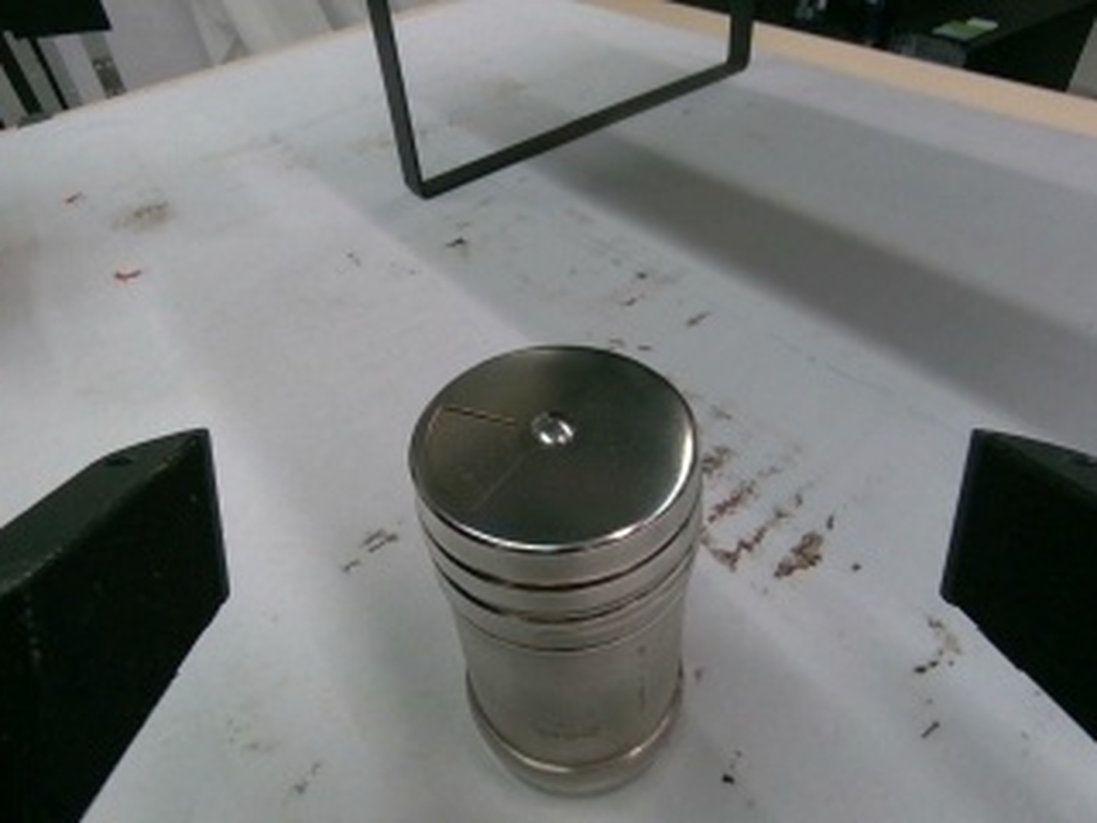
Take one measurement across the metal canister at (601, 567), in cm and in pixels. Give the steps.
Physical span ≈ 3.4 cm
Opposite edges: (441, 575), (691, 563)
Span in pixels = sqrt((691 - 441)^2 + (575 - 563)^2) = 250 px
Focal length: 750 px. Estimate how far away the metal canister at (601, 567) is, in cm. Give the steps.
Distance from the camera = focal length * physical span / span in pixels = 750 * 3.4 / 250 = 10.2 cm
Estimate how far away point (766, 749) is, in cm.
14.6
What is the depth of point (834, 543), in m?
0.179
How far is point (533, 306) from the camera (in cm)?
26.3
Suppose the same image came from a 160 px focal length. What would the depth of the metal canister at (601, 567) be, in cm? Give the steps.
Distance from the camera = focal length * physical span / span in pixels = 160 * 3.4 / 250 = 2.2 cm
